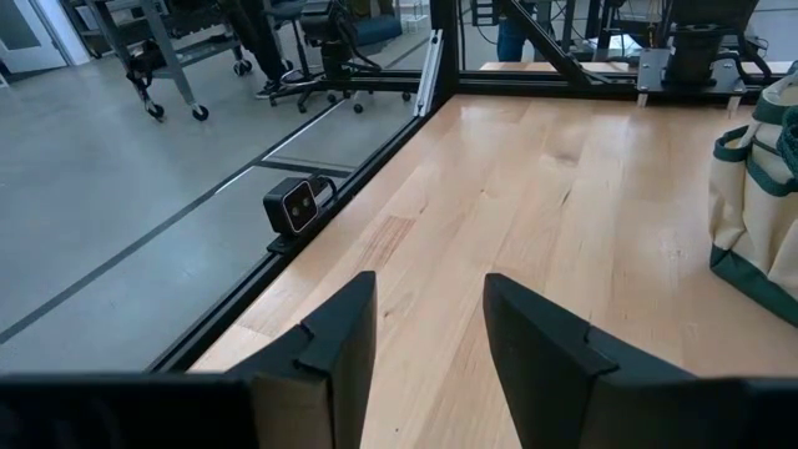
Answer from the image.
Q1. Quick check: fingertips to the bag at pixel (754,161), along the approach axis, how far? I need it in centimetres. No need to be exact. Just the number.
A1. 18

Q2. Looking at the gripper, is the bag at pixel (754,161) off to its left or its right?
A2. right

